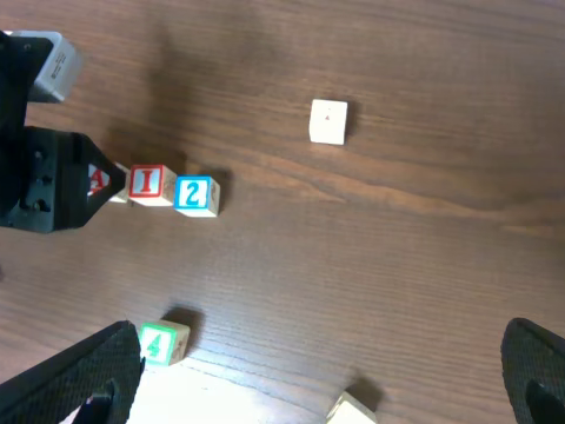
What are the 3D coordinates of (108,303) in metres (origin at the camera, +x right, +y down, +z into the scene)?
(-0.153, 0.081, 0.352)

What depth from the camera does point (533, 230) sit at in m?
0.31

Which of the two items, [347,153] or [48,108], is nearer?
[347,153]

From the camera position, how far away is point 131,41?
40.7 centimetres

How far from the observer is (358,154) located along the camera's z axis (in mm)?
349

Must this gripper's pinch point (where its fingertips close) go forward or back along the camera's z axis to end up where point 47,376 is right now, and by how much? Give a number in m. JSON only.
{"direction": "back", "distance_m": 0.024}

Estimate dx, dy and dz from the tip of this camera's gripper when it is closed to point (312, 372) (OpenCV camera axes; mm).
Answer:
(17, 99, 221)

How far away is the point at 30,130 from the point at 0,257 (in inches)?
7.27

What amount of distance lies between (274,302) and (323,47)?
0.25 metres

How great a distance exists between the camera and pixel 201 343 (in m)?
0.33

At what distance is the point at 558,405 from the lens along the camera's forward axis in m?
0.07

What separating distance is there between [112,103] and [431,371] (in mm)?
387

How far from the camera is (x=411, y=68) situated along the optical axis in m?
0.36

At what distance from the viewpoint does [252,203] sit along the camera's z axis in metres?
0.35

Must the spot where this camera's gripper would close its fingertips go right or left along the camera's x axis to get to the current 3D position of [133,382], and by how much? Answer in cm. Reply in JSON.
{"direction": "left", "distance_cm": 4.4}

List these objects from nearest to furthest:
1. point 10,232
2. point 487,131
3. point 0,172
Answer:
point 0,172
point 487,131
point 10,232

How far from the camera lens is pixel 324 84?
14.52 inches

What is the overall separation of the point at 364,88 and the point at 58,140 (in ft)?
0.84

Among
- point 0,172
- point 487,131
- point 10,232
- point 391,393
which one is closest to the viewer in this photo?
point 0,172

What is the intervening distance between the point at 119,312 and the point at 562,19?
0.50 meters

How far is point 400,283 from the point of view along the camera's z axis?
12.62 inches

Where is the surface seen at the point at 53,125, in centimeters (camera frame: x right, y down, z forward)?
(-22.6, -8.6, 39.7)

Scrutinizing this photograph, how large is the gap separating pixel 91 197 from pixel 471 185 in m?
0.32

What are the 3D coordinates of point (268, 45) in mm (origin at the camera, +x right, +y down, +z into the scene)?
(-13, -168, 385)

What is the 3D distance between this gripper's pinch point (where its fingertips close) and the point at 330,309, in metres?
0.24

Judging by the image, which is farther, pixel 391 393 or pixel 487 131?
pixel 487 131

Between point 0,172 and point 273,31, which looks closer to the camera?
point 0,172
